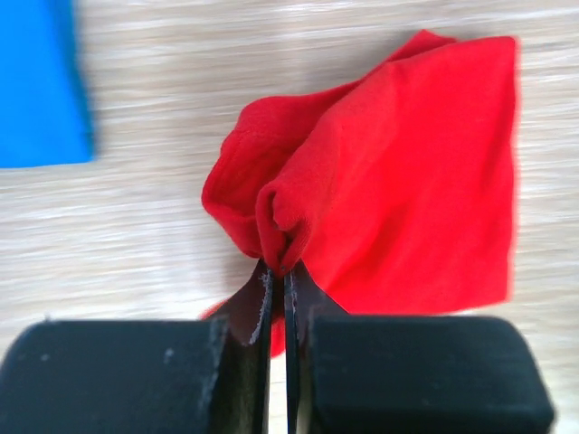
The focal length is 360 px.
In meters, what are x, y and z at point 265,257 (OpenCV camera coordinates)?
(-0.009, 0.014, 0.131)

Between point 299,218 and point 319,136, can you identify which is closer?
point 299,218

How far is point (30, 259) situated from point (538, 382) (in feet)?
1.12

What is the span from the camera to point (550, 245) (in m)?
0.29

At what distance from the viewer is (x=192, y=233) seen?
0.920 feet

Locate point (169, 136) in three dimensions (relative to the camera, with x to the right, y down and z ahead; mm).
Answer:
(-89, -61, 262)

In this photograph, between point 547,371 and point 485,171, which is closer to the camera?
point 485,171

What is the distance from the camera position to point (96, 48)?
0.805 ft

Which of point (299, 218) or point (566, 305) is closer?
point (299, 218)

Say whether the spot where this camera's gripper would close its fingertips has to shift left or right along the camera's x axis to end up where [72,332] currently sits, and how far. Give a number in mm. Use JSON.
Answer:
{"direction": "left", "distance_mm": 17}

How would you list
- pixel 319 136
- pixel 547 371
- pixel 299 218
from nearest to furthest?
pixel 299 218 < pixel 319 136 < pixel 547 371

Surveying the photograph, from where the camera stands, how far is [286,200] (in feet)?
0.43

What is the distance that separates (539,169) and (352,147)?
0.571 feet

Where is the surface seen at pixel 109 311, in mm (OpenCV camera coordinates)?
(-152, 77, 295)

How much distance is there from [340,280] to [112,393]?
23.4cm

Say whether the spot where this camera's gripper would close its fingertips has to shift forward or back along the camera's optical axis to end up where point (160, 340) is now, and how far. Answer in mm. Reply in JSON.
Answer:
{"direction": "back", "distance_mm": 117}

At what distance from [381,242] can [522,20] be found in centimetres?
18.6

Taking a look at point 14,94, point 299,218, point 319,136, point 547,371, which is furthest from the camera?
point 547,371

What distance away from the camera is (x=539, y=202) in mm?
282

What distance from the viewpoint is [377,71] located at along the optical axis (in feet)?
0.75

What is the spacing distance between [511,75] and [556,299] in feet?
0.64

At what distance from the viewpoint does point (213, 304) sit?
0.969 ft

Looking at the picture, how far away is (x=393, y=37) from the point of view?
0.818 feet

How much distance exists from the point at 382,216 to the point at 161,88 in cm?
18.3

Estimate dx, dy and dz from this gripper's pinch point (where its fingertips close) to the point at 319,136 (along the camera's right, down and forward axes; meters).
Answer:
(0.018, -0.059, 0.029)

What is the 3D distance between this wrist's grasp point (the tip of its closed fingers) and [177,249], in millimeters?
159

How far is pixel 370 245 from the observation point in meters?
0.26
